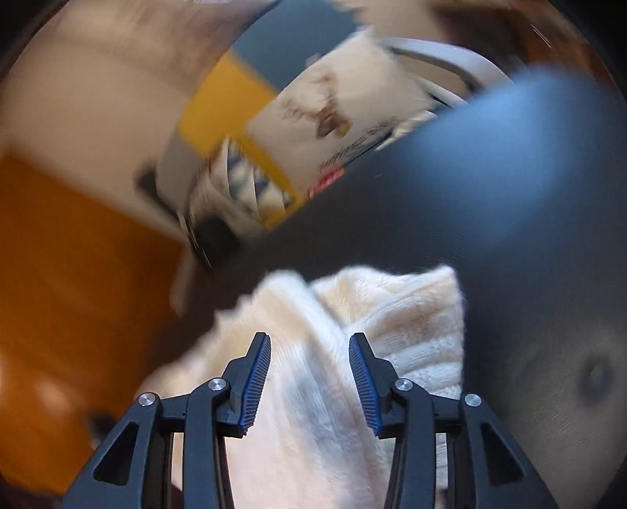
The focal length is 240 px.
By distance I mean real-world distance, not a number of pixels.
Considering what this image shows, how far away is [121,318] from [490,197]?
1.576 meters

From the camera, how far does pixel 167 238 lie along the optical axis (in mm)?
1529

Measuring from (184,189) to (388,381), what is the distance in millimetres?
1125

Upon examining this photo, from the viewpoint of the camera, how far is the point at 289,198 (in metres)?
0.818

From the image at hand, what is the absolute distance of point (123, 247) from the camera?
1238 millimetres

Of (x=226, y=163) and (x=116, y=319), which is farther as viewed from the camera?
(x=116, y=319)

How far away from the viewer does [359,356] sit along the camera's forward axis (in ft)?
0.305

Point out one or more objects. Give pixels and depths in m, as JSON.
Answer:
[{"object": "yellow panel", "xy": [223, 105], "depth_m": 0.653}, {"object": "deer cushion", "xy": [333, 113], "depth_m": 0.527}]

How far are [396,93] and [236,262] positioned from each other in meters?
0.569

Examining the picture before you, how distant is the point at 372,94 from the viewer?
0.474 metres

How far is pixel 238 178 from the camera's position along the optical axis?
0.750 metres

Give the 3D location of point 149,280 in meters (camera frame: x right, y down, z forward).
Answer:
(-1.022, 0.038, 1.317)

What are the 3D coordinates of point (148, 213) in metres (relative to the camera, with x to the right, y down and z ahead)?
(-1.103, -0.426, 1.366)

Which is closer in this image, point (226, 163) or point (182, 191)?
point (226, 163)

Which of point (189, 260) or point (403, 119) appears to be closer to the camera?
point (403, 119)

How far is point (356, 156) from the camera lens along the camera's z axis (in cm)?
61.2

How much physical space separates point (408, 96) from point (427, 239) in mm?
567

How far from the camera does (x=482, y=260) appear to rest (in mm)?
112
